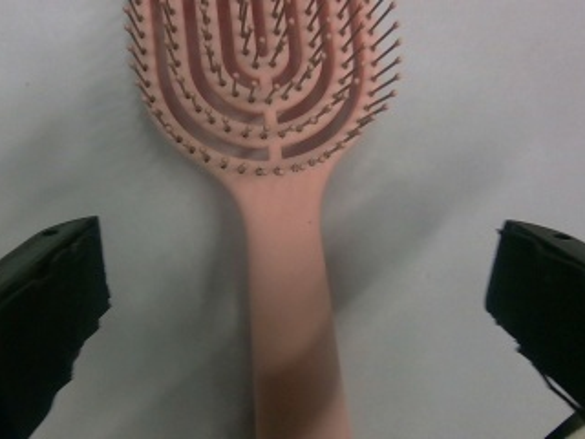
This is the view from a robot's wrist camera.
What is the distance between the surface at (178, 401) and the hairbrush at (287, 275), measured point to point (cm)?
They're about 6.6 cm apart.
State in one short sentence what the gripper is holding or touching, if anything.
The gripper does not appear to be holding anything.
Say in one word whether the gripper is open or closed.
Open
Give the depth of the surface at (185, 262) relative to the camera. [cm]
About 12.6 cm.
How far into the scene is the surface at (114, 399), counting from the camera (cm)?
Estimated at 12.7 cm.
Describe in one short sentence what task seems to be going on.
The gripper seems to be positioned over a hairbrush, perhaps to pick it up.
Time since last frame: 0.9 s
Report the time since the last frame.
0.9 s
Depth to the hairbrush at (287, 275), please. [cm]
Maybe 10.2 cm.
